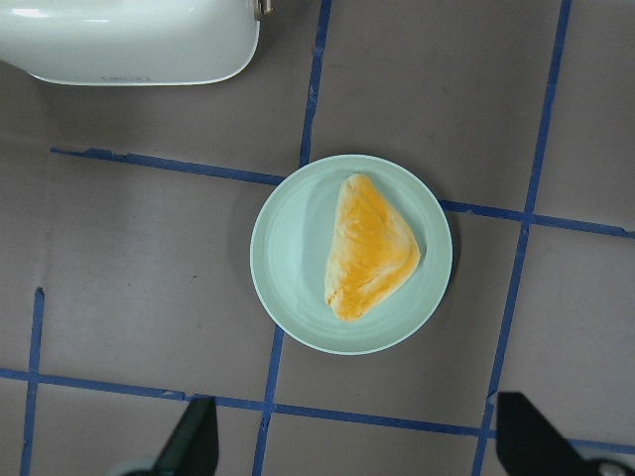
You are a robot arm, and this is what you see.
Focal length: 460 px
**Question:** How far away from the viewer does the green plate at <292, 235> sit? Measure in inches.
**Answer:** 18.4 inches

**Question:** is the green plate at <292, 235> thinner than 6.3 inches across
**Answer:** no

